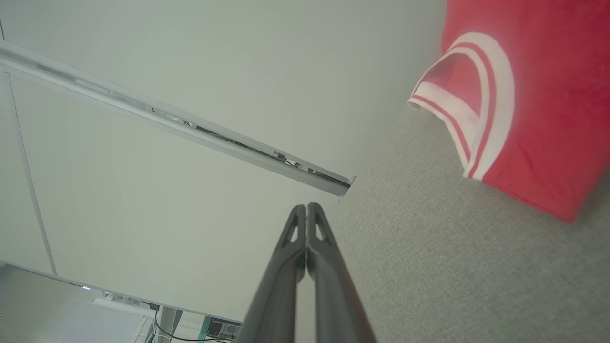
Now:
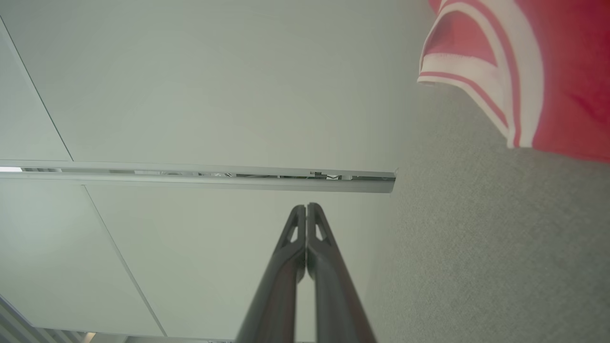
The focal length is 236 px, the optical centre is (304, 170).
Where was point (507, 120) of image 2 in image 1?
[470, 155]
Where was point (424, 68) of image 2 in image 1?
[417, 92]
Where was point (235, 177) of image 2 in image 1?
[194, 128]
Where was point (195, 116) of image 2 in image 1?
[174, 52]
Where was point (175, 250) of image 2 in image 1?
[103, 186]
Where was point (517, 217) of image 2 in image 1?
[448, 235]
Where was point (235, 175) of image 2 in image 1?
[195, 126]
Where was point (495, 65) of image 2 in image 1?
[477, 110]
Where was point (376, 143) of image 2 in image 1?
[342, 146]
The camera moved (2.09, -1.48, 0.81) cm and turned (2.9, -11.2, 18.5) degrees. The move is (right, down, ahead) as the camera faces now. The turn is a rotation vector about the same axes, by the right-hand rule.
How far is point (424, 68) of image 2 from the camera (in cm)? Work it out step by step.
In image 1: (417, 92)
Lens distortion: small
Corrected for the turn = (417, 92) rotated by (-2.9, 11.2, -18.5) degrees = (443, 55)
Shift in x = 443 − 424 = 19 px
Pixels from centre = 443 − 304 = 139 px
Depth = (focal length × move right − pixels from centre × move ahead) / shift = (236 × 2.09 − 139 × 0.81) / 19 = (493.24 − 112.59) / 19 = 380.65 / 19 = 20.0 cm
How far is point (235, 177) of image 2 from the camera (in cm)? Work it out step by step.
In image 1: (194, 128)
Lens distortion: small
Corrected for the turn = (194, 128) rotated by (-2.9, 11.2, -18.5) degrees = (241, 170)
Shift in y = 170 − 177 = -7 px, too small to triangulate
Estimated depth ≈ 66.4 cm
